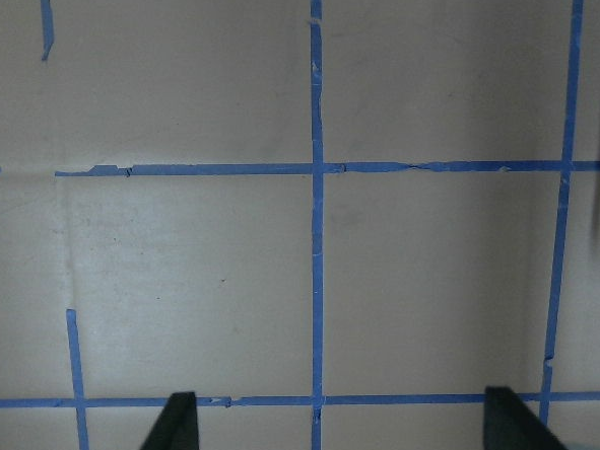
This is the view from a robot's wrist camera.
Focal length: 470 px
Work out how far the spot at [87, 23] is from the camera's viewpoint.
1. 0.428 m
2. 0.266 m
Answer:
1.
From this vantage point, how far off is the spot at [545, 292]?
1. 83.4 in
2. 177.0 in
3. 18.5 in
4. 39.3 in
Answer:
3.
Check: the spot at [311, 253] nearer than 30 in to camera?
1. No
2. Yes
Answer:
2.
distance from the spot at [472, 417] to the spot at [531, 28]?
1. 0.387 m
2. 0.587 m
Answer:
1.
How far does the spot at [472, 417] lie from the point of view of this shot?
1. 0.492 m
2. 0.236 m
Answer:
1.
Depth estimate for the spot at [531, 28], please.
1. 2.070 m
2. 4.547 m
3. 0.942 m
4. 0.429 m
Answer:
4.
